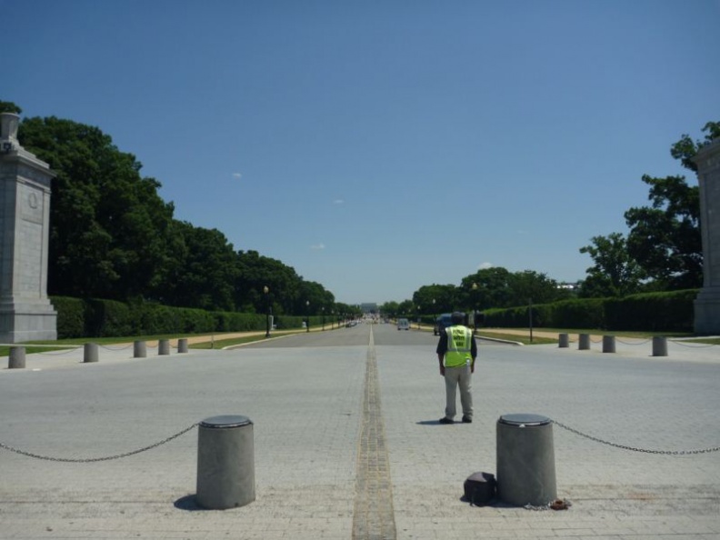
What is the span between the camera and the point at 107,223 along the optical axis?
4722 centimetres

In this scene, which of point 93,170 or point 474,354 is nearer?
point 474,354

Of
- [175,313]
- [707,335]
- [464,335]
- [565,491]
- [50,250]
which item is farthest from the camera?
[175,313]

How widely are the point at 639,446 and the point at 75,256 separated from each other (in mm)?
43489

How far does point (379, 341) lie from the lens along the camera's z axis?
4322 centimetres

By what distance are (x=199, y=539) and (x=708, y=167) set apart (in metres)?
42.0

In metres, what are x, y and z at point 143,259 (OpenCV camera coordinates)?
(-18.83, -0.91, 49.69)

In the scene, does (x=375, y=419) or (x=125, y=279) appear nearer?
(x=375, y=419)

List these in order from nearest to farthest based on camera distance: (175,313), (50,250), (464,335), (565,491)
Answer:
(565,491)
(464,335)
(50,250)
(175,313)

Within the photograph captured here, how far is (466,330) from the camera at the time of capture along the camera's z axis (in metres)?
9.18

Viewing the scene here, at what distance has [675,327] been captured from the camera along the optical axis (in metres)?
42.8

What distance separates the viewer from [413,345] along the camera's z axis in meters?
35.6

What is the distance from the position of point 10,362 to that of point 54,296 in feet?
65.3

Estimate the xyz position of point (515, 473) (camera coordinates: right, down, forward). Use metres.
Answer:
(1.46, 1.92, 5.40)

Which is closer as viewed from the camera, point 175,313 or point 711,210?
point 711,210

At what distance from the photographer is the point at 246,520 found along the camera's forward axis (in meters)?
5.06

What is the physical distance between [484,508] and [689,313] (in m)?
42.3

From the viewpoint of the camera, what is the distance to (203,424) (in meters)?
5.52

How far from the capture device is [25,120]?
44969 millimetres

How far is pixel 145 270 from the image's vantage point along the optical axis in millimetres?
51406

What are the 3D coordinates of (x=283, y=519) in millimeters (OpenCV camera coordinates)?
(-680, 2208, 5062)

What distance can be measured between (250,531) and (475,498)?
2141mm

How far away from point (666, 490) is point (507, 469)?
177cm
